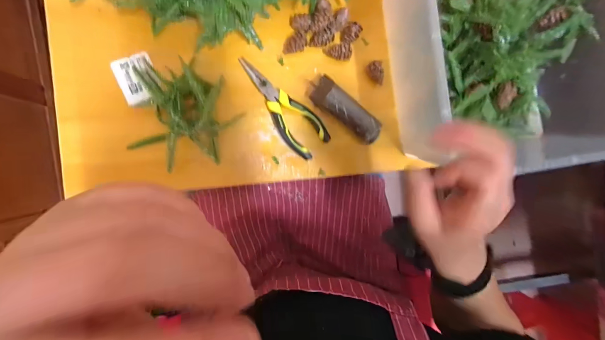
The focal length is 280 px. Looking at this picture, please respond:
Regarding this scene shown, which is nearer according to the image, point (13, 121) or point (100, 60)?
point (100, 60)

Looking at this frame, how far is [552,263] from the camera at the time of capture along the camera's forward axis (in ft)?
3.32

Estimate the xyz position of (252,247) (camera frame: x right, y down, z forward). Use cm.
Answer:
(-8.2, 12.5, 45.8)

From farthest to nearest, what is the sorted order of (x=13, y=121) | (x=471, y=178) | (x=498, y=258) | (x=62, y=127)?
(x=498, y=258) → (x=13, y=121) → (x=62, y=127) → (x=471, y=178)

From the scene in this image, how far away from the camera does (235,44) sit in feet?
1.27

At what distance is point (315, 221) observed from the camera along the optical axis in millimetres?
476

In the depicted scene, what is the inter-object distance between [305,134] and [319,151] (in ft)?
0.11

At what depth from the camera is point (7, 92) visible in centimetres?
59.0

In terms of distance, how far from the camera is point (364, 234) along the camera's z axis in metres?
0.47

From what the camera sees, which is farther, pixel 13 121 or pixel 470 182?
pixel 13 121

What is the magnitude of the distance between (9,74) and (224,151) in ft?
1.92

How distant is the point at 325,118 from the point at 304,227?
7.32 inches

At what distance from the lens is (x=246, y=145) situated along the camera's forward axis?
0.39m

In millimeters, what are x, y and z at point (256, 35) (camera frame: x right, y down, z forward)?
(-64, -187, 391)

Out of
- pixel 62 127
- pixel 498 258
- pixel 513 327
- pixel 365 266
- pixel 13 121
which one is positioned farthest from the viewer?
pixel 498 258

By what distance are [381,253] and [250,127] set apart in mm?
289

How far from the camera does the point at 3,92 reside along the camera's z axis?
1.900ft

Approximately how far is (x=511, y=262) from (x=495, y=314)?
3.618 feet

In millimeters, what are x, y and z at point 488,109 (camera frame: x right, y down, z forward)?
(249, -81, 379)

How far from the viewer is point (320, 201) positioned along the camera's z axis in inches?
18.39

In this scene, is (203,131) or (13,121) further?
(13,121)

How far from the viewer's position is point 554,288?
1.04 meters

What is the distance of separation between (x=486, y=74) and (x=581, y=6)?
0.15 metres
